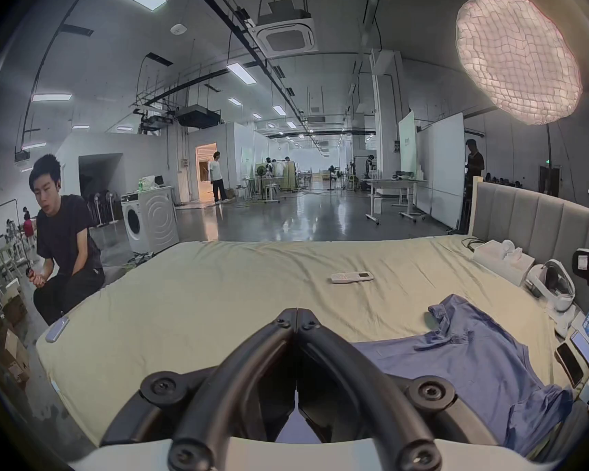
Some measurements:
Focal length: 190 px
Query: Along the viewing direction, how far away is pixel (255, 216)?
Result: 425.1 cm.
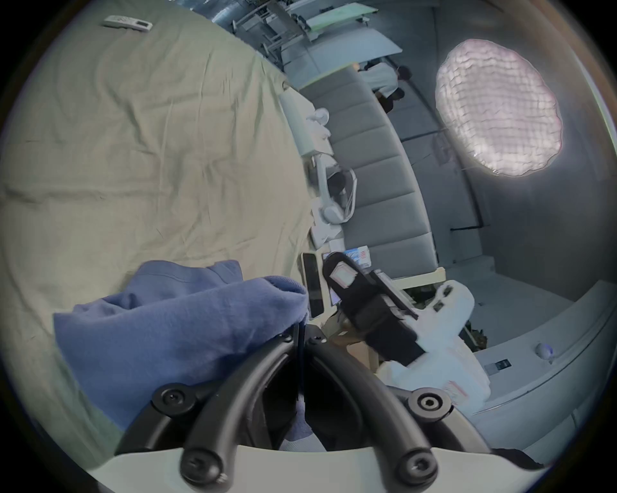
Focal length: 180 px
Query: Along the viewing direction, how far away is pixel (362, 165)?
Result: 67.5 cm.
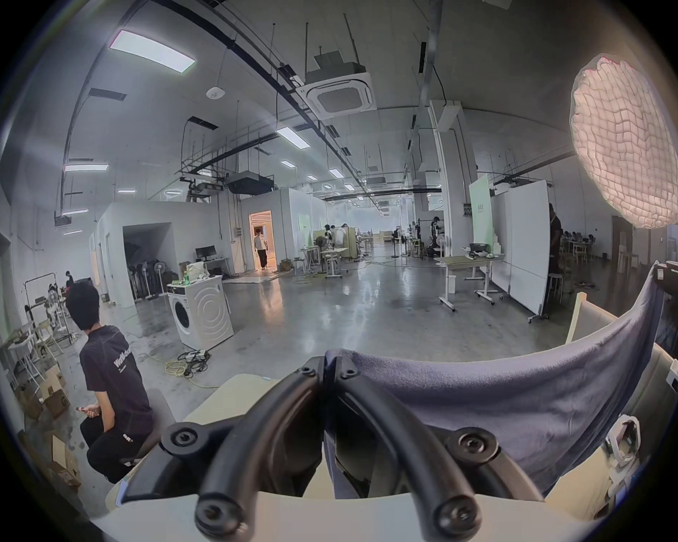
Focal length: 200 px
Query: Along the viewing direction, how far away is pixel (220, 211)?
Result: 659.6 cm.
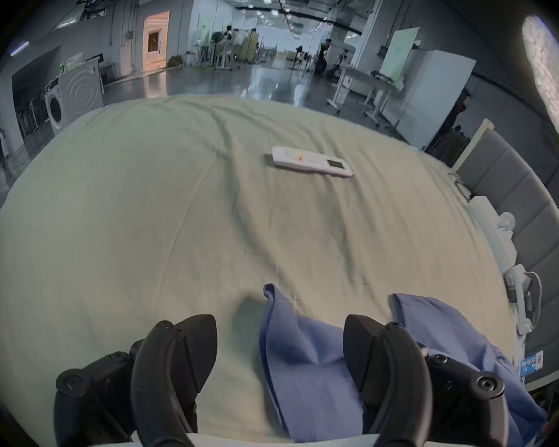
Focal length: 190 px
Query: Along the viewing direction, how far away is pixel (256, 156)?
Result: 30.9 cm.
